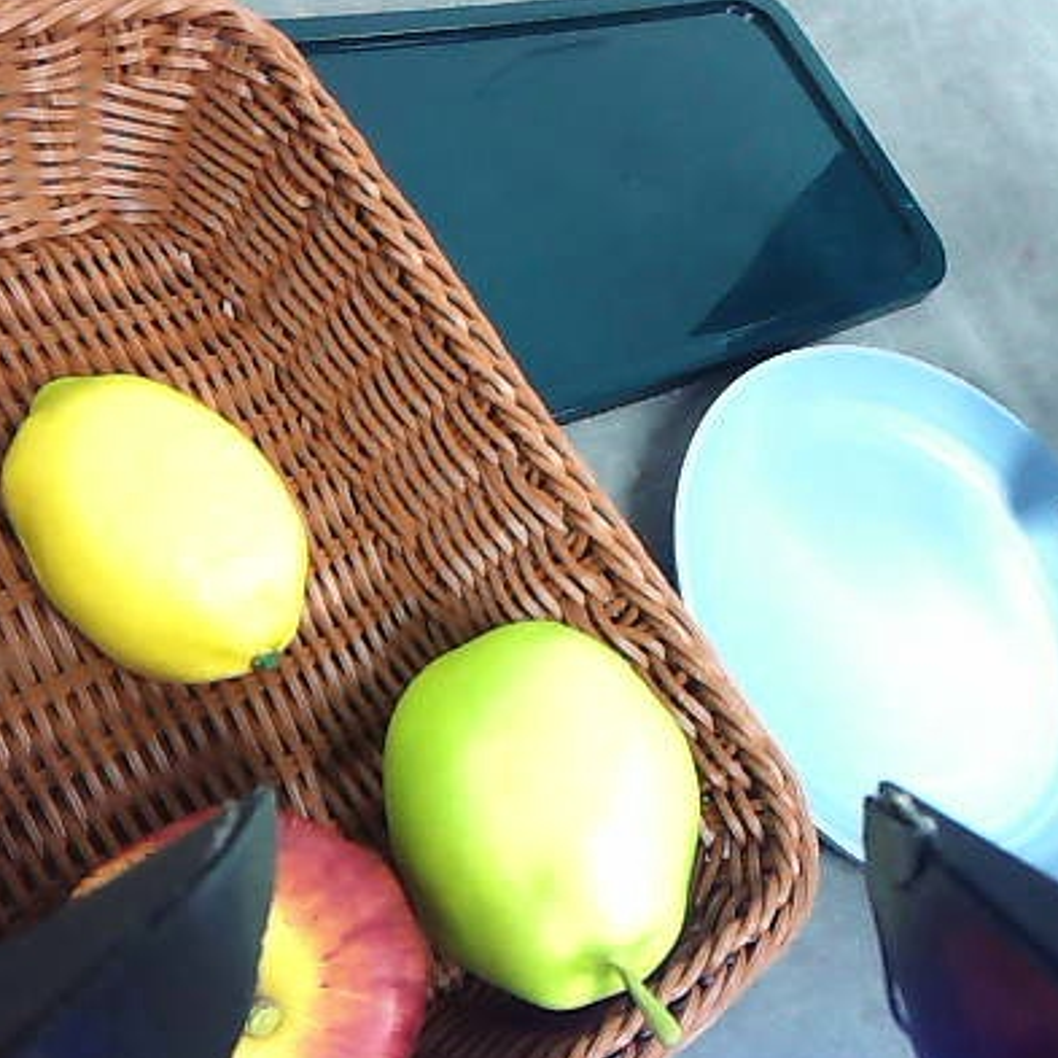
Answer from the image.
### Compute the norm of the vector from the basket at column 394, row 337 to the lemon at column 157, row 529.
around 3.8 in

### Determine whether the lemon is wider than 3.9 in. Yes or no?
no

### Of the two, the basket and the lemon, which one is farther back?
the basket

